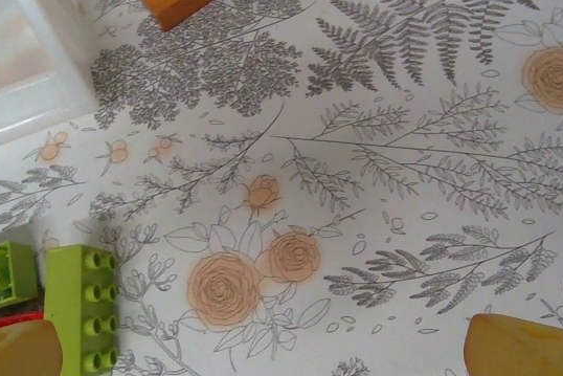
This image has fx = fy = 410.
1. Which way does the green lego @ x=82, y=290 need to move, left or right, to be horizontally centred in the photo?
Options: left | right
right
2. Does pushing the gripper 20 cm ahead make its fingertips undershoot the green lego @ x=82, y=290?
Options: No | Yes
No
